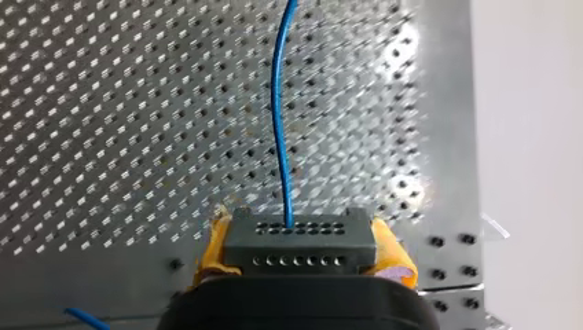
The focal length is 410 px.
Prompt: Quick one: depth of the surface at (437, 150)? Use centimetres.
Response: 38.5 centimetres

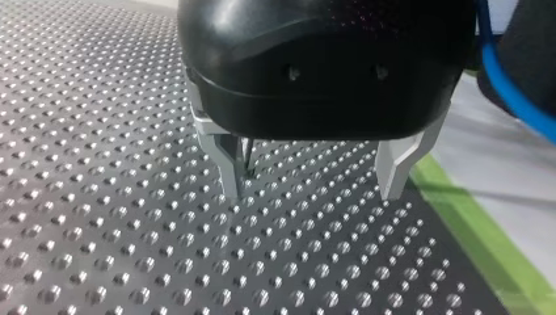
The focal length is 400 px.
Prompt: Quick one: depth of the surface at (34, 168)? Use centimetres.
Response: 25.6 centimetres

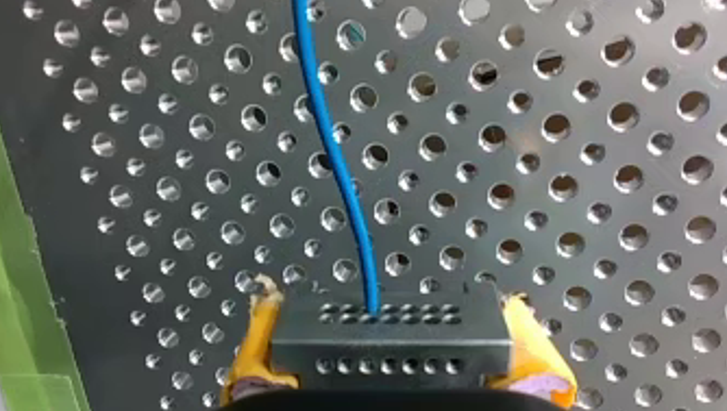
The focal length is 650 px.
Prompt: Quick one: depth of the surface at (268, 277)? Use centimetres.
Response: 24.9 centimetres

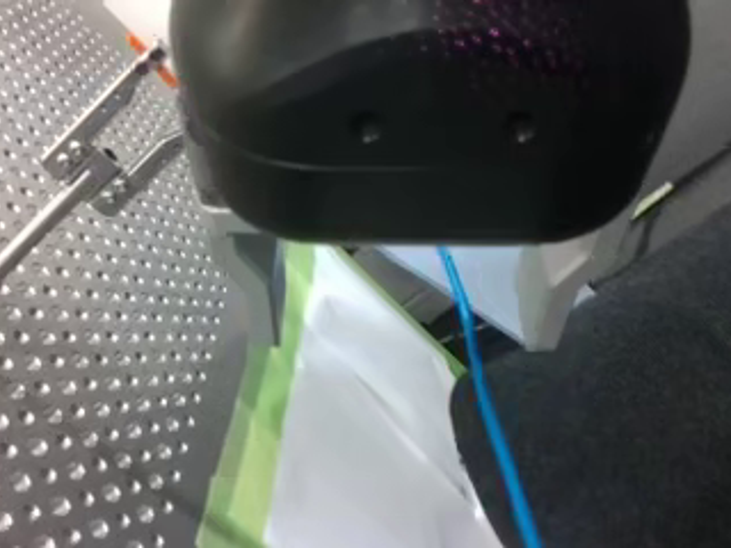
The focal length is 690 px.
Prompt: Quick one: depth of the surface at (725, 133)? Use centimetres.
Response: 112.8 centimetres

